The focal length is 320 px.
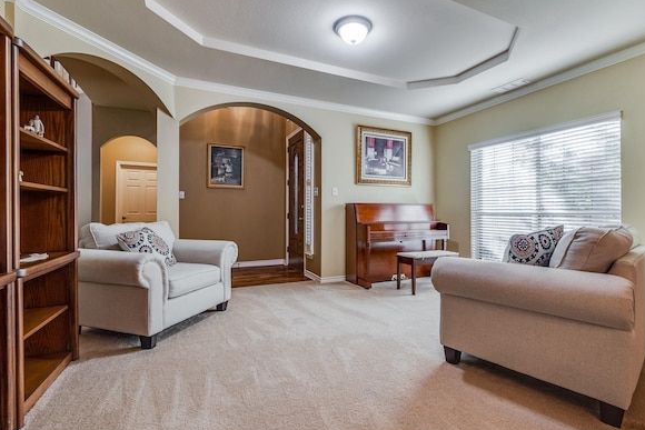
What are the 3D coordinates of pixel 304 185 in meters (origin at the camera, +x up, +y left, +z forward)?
(0.47, 0.28, 5.05)

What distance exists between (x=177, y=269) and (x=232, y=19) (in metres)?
2.01

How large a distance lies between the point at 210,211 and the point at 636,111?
17.6ft

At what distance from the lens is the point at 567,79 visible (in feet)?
10.8

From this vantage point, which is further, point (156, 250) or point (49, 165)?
point (156, 250)

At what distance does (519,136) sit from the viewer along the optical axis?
3.75 meters

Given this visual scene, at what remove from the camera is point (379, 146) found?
4.64 metres

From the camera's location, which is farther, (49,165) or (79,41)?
(79,41)

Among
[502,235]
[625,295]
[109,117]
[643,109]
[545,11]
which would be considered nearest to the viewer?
[625,295]

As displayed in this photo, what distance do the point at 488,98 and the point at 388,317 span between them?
3.09 metres

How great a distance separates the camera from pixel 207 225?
213 inches

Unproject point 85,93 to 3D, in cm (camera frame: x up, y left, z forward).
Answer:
(158, 309, 434)

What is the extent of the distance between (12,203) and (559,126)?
14.2 ft

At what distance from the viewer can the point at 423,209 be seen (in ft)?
15.2

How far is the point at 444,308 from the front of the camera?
77.2 inches

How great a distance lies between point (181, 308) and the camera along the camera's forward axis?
2482 millimetres

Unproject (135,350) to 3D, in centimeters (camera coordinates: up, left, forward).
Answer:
(-91, 125, 221)

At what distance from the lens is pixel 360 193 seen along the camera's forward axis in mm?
4534

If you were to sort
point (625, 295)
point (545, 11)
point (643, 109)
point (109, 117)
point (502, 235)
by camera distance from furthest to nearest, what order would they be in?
point (109, 117), point (502, 235), point (643, 109), point (545, 11), point (625, 295)

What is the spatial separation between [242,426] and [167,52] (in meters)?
3.03

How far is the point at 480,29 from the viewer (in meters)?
2.62

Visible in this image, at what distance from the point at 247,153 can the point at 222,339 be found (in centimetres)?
391
